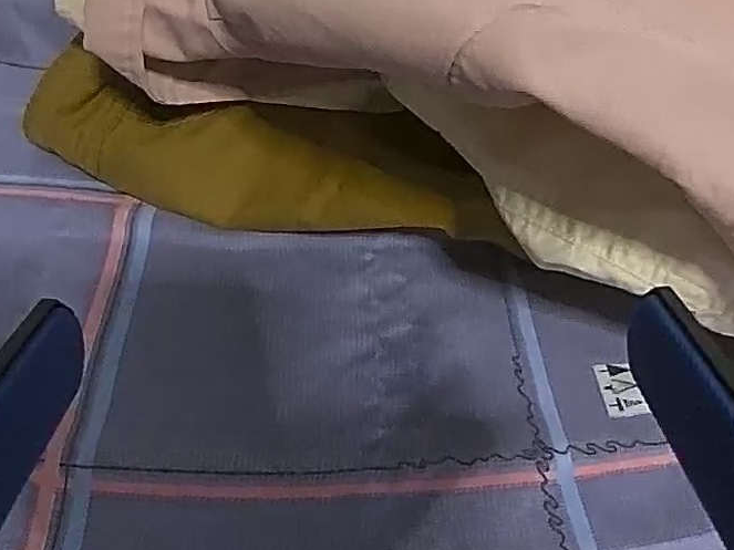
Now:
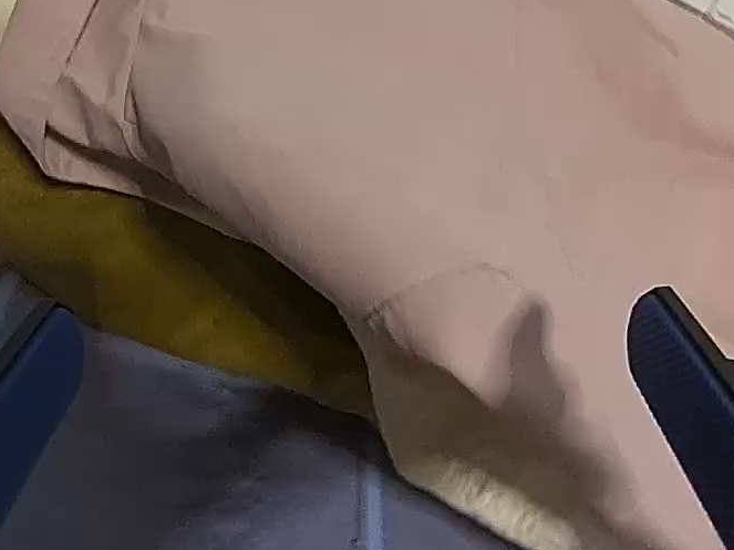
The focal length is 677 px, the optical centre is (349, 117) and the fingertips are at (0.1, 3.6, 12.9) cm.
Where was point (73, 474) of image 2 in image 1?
[241, 357]
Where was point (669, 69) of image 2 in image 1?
out of view
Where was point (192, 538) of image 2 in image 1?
[364, 386]
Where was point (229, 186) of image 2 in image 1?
[309, 18]
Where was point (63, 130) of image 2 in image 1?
[160, 53]
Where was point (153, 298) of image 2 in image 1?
[278, 184]
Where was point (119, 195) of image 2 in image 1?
[225, 105]
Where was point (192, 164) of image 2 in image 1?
[274, 17]
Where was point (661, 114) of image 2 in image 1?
out of view
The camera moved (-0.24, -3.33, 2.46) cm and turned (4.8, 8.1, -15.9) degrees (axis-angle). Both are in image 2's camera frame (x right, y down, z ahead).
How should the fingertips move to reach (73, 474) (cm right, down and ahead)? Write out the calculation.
Match in image 1: (241, 357)
Lens distortion: too large to triangulate
Depth ≈ 19.1 cm
Right of the camera ≈ -9.3 cm
Down from the camera ≈ 12.0 cm
Offset = (right, down, depth) - fingertips = (-9.3, 12.0, 19.1) - (0.1, 3.6, 12.9) = (-9.4, 8.4, 6.2) cm
Is that point where the fingertips would close? no
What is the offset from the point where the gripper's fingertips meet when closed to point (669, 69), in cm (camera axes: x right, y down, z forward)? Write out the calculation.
Match in image 1: out of view, so can't triangulate
Depth ≈ 26.7 cm
Right of the camera ≈ 13.7 cm
Down from the camera ≈ -2.1 cm
Offset = (right, down, depth) - fingertips = (13.7, -2.1, 26.7) - (0.1, 3.6, 12.9) = (13.6, -5.7, 13.8) cm
Is that point where the fingertips would close? no
